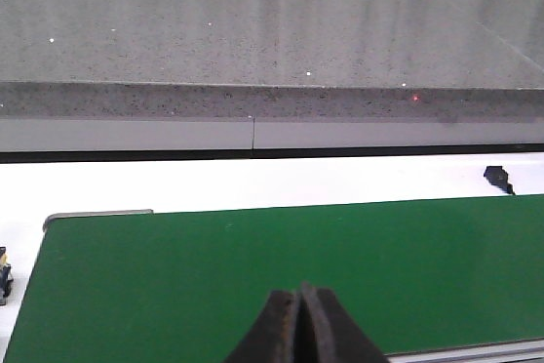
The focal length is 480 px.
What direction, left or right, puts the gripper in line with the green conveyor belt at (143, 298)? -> Left
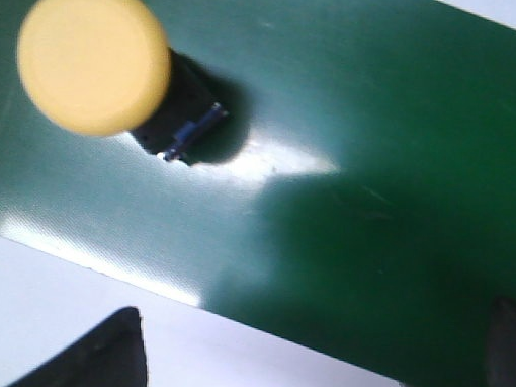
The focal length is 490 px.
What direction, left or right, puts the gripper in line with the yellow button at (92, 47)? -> Left
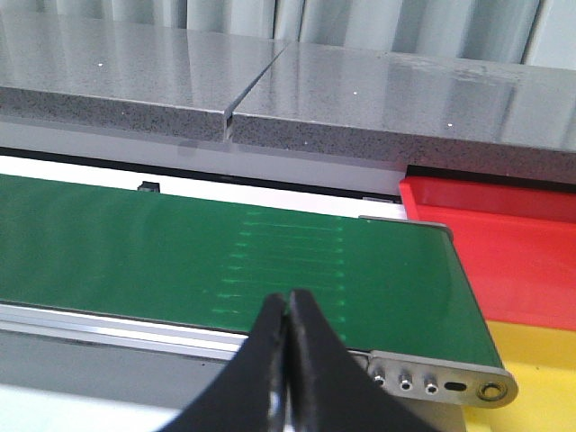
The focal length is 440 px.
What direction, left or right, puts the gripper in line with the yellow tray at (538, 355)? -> Right
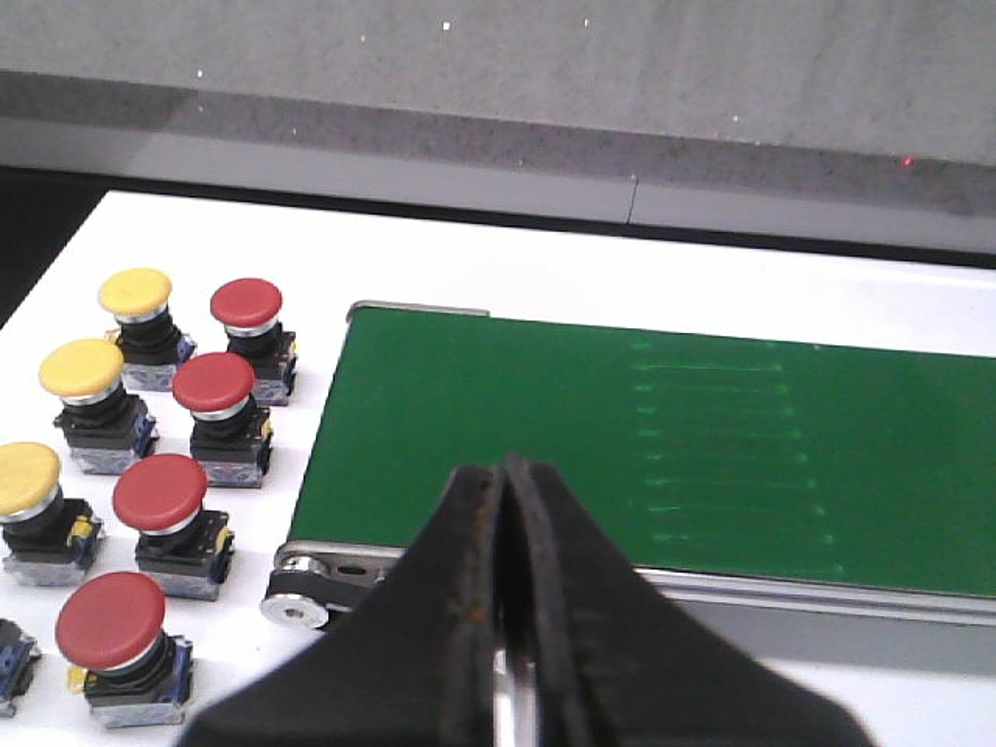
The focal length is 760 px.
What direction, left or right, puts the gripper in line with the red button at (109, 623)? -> Left
